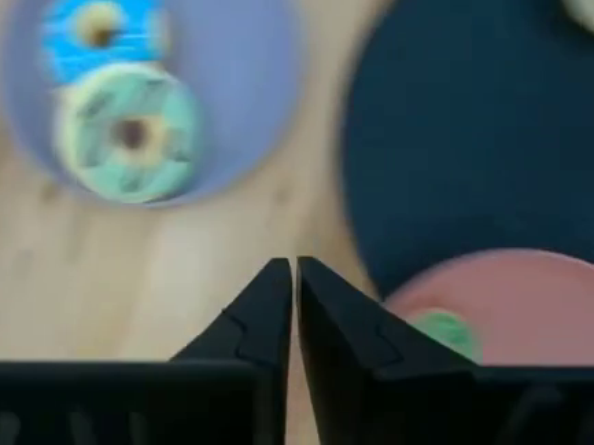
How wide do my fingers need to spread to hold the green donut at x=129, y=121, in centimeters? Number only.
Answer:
8.5
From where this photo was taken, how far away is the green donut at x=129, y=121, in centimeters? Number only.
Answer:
26.0
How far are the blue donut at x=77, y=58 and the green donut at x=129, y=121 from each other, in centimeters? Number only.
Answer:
5.9
